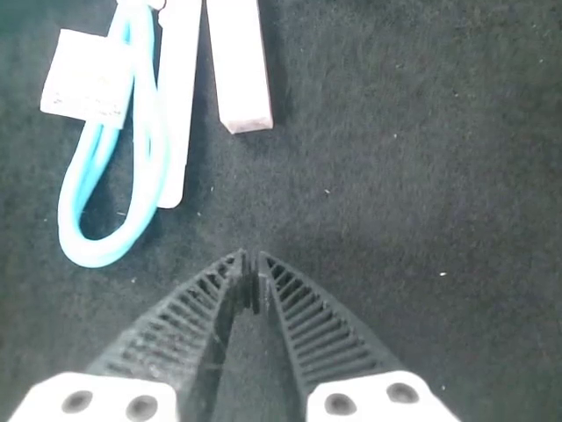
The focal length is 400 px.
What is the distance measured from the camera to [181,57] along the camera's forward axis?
5.76 inches

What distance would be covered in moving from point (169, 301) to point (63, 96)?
9.6 cm

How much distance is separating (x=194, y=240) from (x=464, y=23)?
12.4 cm

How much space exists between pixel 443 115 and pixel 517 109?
2.5 cm

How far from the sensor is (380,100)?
0.468 ft

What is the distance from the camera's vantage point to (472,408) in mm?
134

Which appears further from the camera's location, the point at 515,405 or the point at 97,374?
the point at 515,405

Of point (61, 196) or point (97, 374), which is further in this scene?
point (61, 196)

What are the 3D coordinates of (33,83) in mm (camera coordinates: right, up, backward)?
(-94, 48, -154)

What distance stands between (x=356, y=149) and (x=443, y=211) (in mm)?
37

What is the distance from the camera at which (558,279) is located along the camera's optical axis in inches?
5.26

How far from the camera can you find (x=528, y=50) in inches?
5.46

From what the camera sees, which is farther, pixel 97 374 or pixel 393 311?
pixel 393 311

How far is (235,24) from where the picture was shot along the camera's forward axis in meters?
0.133

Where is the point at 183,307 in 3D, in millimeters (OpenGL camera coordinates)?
(-23, -25, -99)

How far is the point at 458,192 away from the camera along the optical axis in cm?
13.8

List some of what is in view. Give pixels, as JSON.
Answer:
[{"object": "cord", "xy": [95, 253]}]

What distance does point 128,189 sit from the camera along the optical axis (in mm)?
147
